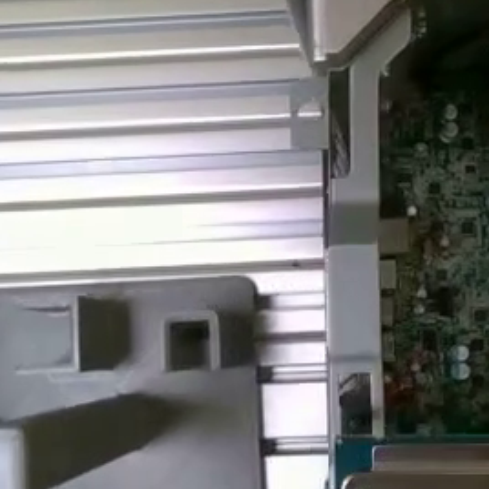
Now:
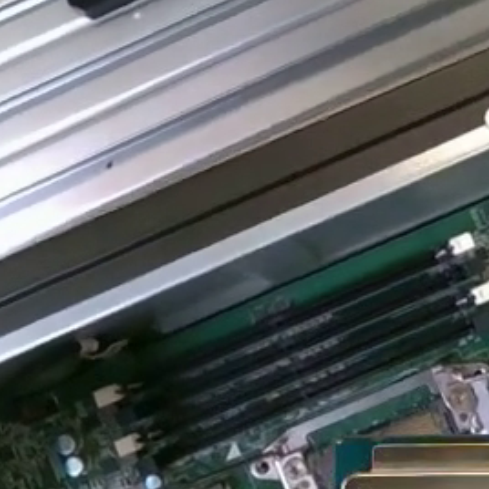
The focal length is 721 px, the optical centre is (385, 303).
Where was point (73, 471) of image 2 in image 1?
[445, 135]
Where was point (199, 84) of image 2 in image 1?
out of view
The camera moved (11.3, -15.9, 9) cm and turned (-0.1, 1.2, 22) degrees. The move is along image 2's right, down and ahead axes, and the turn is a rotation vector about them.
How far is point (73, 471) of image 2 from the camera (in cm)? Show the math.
Same point in image 1: (445, 135)
Lens distortion: small
With the camera's turn undone = (445, 135) rotated by (0.1, -1.2, -22) degrees = (363, 126)
Shift in y = 126 - 471 = -345 px
Pixels from centre = 126 - 303 = -177 px
Depth = (focal length * move down - pixels from centre * move ahead) / shift = (721 * (-15.9) - (-177) * 9) / (-345) = (-11463.9 - (-1593)) / (-345) = -9870.9 / (-345) = 28.6 cm
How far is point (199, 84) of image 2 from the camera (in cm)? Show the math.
Same point in image 1: out of view, so can't triangulate
Depth by eye ~ 32.1 cm
